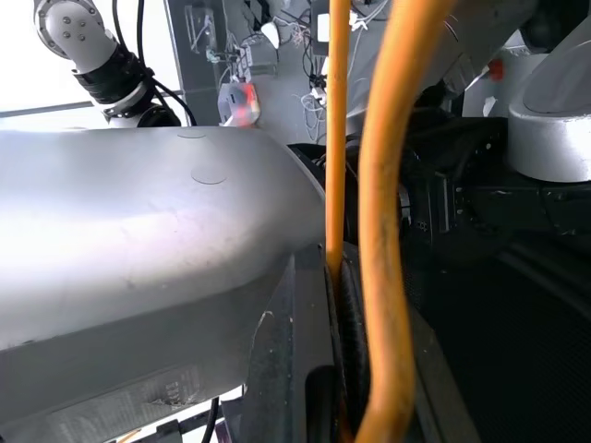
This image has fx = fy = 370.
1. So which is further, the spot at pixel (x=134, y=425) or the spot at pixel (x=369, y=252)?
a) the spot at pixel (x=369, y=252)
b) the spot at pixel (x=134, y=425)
b
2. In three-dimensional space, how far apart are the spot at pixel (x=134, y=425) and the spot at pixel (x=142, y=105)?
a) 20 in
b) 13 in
b
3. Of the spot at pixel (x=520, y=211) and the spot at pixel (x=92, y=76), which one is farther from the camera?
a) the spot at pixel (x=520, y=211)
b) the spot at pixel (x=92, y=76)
b
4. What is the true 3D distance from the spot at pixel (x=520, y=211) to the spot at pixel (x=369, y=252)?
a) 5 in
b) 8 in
b
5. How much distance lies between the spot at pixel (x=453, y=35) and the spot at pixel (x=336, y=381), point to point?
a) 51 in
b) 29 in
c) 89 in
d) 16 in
d
